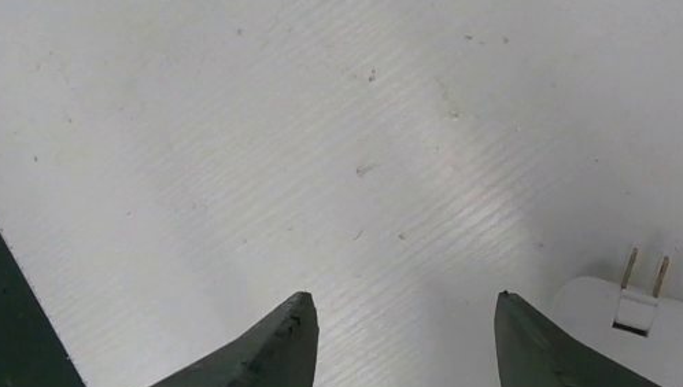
What's the front-to-back distance from the surface at 626,44 to the surface at 270,51, relative to the camera (cm)?
Relative to the surface at 626,44, the surface at 270,51 is further back by 5.2 cm.
What's the front-to-back distance from the surface at 445,350 to the surface at 152,146, relative to the camera (cm)?
Relative to the surface at 445,350, the surface at 152,146 is further back by 5.4 cm.
Guess how far the surface at 100,115 is from the lens. In cm, please.
The surface at 100,115 is at a depth of 32.1 cm.
How distant is the surface at 24,99 from the surface at 125,313 (cm)?
distance from the surface at 125,313 to the surface at 24,99 is roughly 12.8 cm
distance from camera to the surface at 125,313 (cm)?
Along the camera's viewing axis, the surface at 125,313 is 31.1 cm out.
